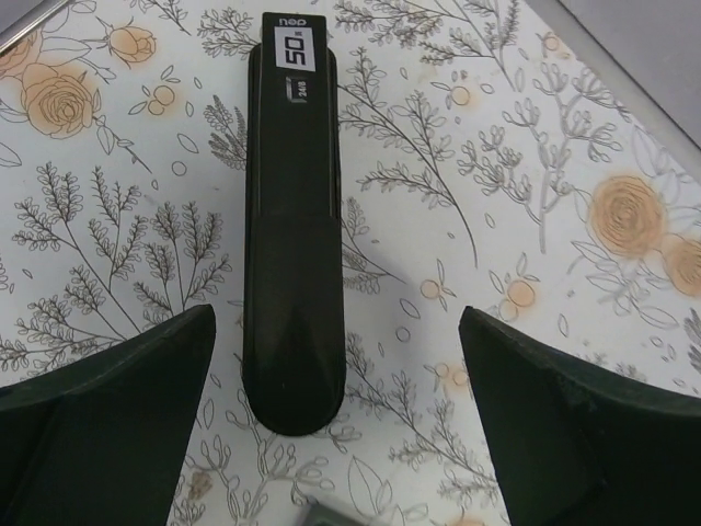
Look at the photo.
The point at (643, 162) sits 20.3 centimetres from the camera.
Of the point at (286, 67) and the point at (338, 41), the one in front from the camera's view is the point at (286, 67).
The range from the camera to the point at (184, 190) is 17.9 centimetres.
The camera sees the point at (391, 76) at a depth of 19.3 centimetres.
